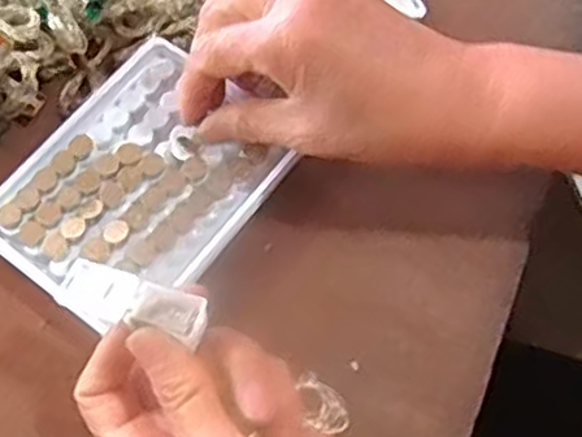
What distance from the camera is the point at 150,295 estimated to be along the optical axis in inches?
11.84

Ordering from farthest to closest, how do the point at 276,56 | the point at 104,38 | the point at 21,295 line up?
the point at 104,38 > the point at 21,295 > the point at 276,56

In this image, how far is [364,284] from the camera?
0.373m

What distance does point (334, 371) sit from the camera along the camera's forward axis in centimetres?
35.4

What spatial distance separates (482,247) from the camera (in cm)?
38.1

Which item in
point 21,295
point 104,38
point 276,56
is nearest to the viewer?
point 276,56

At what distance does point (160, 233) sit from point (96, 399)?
8.1cm

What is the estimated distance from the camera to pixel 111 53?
413 mm

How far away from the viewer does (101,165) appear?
36.8cm

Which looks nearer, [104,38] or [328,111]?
[328,111]

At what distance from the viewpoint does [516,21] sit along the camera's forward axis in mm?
446

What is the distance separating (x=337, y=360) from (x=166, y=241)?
8.6cm

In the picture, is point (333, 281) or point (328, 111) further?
point (333, 281)

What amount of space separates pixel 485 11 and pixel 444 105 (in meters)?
0.137

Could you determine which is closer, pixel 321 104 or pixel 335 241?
pixel 321 104

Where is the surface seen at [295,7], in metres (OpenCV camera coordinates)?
(0.001, -0.082, 0.330)

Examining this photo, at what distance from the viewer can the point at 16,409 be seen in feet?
1.118

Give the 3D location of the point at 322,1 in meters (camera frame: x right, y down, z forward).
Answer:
(0.012, -0.084, 0.332)

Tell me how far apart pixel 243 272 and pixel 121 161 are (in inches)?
2.90

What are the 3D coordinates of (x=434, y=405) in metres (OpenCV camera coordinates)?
(0.055, 0.074, 0.352)

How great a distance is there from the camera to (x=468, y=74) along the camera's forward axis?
0.335 meters

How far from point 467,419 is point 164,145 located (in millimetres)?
170

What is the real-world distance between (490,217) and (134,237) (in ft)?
0.523
